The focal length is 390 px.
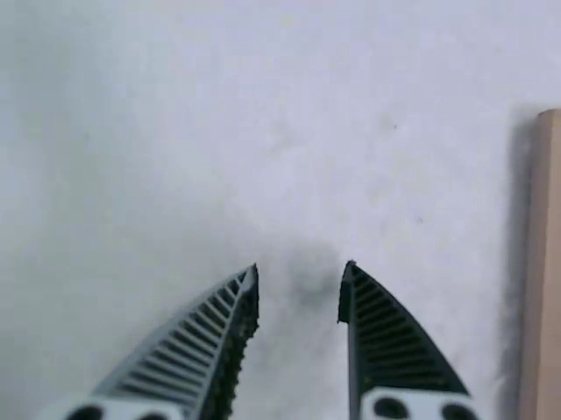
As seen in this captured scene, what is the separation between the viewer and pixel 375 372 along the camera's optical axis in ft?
0.28

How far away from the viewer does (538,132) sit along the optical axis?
0.12 m

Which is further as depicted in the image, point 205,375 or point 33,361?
point 33,361

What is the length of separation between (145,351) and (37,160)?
0.277 feet

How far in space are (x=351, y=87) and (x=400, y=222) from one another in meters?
0.05

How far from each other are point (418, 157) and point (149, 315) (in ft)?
0.34

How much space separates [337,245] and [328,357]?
0.04 metres

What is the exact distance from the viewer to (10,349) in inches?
5.29

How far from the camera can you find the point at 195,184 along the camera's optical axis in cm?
13.2

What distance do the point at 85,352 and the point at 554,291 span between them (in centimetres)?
15.2

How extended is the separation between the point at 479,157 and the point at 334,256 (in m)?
0.06

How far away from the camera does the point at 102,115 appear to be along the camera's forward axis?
0.441 feet

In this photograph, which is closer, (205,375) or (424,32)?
(205,375)

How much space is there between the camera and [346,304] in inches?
4.36

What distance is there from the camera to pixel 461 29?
0.13m

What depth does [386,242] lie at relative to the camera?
128 millimetres

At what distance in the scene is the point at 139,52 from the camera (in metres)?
0.13

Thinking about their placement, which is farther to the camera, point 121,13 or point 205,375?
point 121,13

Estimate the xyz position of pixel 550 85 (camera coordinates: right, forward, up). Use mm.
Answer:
(86, 126, 40)

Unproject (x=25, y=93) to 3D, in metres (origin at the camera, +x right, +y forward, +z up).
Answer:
(-0.087, 0.136, 0.040)

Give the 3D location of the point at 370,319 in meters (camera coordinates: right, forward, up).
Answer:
(0.022, 0.098, -0.027)
